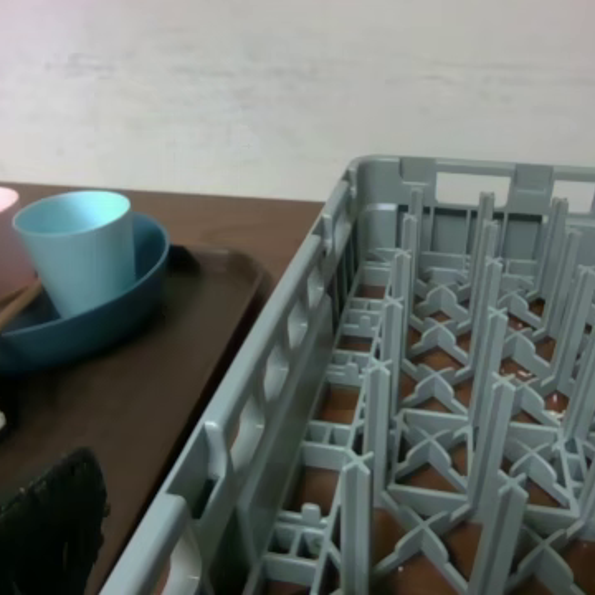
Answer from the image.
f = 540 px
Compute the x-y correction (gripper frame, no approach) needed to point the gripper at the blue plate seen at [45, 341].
left: 19.7 cm, down: 9.6 cm
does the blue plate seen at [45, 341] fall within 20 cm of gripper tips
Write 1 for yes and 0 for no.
0
